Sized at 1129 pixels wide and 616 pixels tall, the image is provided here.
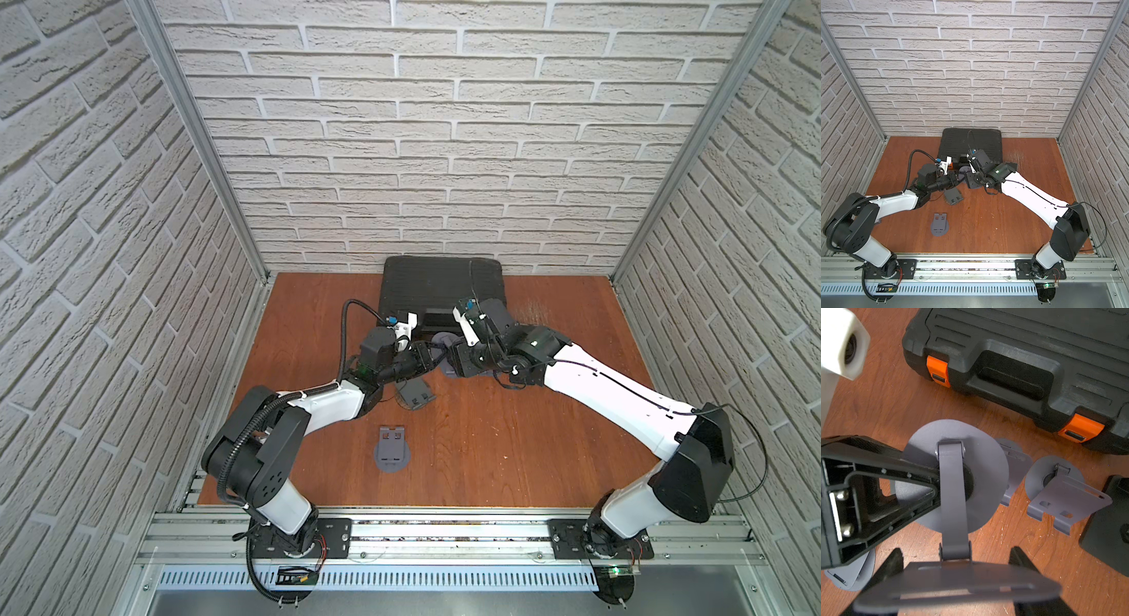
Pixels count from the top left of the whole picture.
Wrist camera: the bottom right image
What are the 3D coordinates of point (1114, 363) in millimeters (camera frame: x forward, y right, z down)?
(232, 170, -114)

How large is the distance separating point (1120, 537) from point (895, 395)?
0.420m

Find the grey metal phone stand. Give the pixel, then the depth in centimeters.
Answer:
(954,495), 10.4 centimeters

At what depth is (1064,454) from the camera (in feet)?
0.958

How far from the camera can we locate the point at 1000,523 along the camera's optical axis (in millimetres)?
277

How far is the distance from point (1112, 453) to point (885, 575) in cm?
31.1

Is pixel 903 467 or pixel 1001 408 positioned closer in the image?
pixel 903 467

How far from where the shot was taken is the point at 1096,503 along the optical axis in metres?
0.205

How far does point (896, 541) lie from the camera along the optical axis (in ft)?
0.904

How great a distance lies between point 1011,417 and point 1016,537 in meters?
0.181

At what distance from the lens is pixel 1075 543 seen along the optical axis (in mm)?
272

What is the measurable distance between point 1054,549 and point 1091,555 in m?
0.049

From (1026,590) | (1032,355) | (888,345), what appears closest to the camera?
(1026,590)

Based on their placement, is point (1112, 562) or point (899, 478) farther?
point (1112, 562)

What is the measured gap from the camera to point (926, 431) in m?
0.122

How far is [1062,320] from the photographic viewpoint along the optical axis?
0.244m

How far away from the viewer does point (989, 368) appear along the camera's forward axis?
0.270m

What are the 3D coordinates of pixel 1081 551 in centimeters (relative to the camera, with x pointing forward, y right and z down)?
(27.0, 15.1, 12.0)
